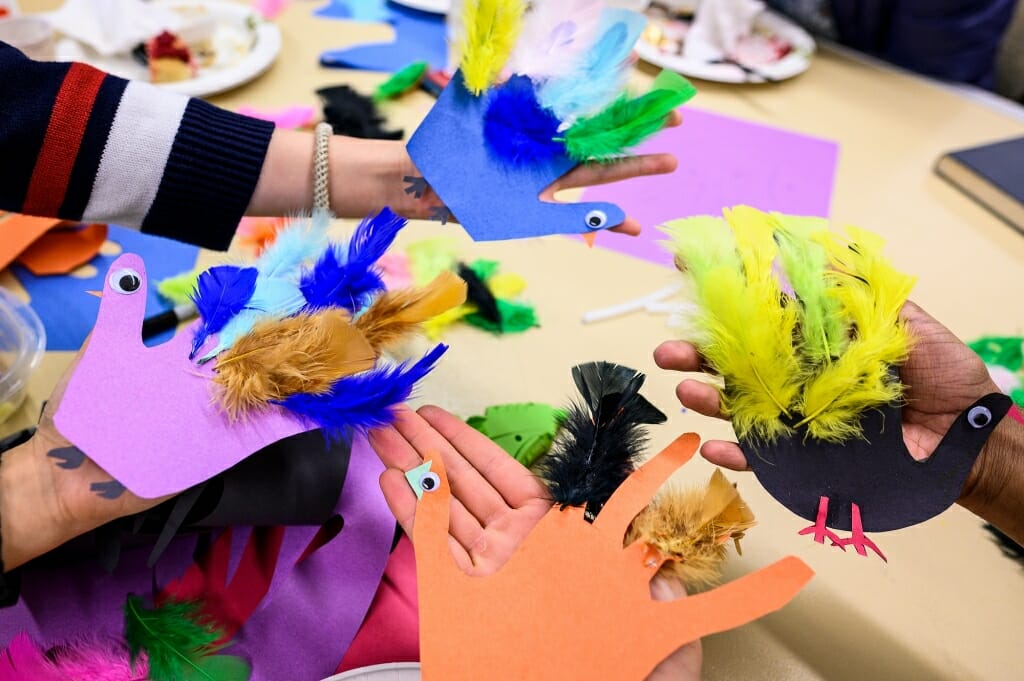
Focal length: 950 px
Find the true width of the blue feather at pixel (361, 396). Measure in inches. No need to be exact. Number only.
1
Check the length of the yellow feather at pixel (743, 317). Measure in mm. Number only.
104
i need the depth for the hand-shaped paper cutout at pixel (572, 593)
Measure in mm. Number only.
412
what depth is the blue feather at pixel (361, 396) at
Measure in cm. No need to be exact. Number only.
45
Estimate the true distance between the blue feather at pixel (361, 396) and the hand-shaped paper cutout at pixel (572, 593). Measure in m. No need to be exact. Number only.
0.13
